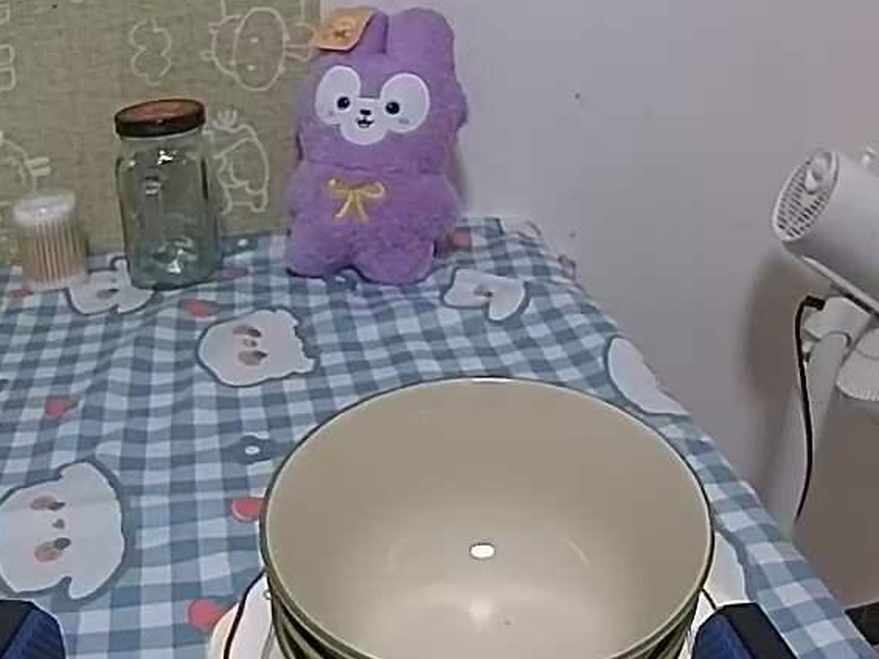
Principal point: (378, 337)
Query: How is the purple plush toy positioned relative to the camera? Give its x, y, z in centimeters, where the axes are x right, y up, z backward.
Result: (0.3, 18.8, -72.3)
